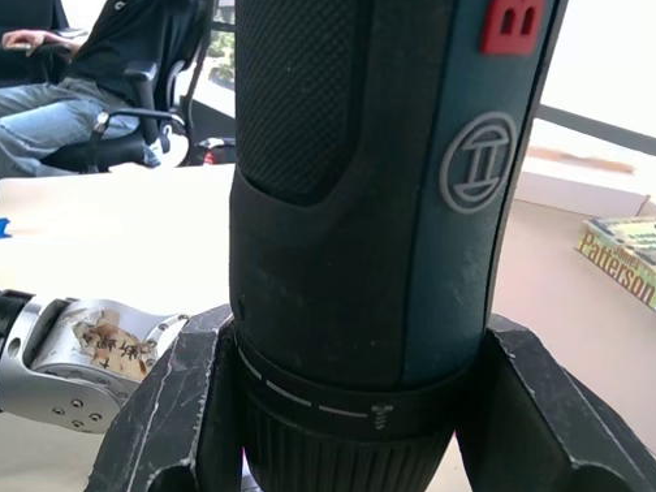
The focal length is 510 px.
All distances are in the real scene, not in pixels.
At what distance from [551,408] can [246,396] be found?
0.138 ft

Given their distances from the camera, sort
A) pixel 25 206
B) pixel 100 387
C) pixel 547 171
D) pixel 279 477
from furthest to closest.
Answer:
pixel 547 171 > pixel 25 206 > pixel 100 387 > pixel 279 477

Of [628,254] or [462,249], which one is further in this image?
[628,254]

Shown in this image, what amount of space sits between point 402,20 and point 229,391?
0.05m

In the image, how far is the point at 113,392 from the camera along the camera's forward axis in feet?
0.73

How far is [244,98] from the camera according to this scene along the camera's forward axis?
62 millimetres

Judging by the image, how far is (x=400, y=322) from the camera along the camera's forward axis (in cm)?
6.2

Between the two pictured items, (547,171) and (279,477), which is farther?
(547,171)

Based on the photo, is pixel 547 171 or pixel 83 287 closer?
pixel 83 287

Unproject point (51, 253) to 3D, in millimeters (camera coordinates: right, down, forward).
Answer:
(-249, 7, 449)

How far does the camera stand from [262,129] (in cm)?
6.1

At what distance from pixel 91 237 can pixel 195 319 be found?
447 millimetres

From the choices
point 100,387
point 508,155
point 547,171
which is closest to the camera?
point 508,155

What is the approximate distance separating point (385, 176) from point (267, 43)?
0.067 ft

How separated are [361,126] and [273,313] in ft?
0.09

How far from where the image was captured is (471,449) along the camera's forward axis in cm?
7.9

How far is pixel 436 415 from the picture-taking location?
0.238 ft

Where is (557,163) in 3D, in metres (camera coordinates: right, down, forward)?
(0.291, -0.104, 0.666)

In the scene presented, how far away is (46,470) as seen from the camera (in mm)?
262

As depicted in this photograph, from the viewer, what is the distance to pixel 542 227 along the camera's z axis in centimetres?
59.9

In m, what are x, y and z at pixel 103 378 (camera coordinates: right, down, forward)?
(-0.100, 0.059, 0.222)

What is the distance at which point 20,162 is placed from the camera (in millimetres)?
1442

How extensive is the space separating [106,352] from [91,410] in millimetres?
27
